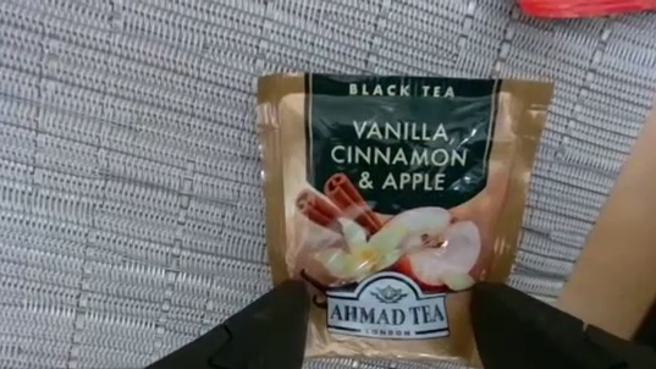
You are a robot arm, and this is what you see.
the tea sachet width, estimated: 59 mm
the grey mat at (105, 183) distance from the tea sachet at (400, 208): 60 mm
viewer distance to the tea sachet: 88 mm
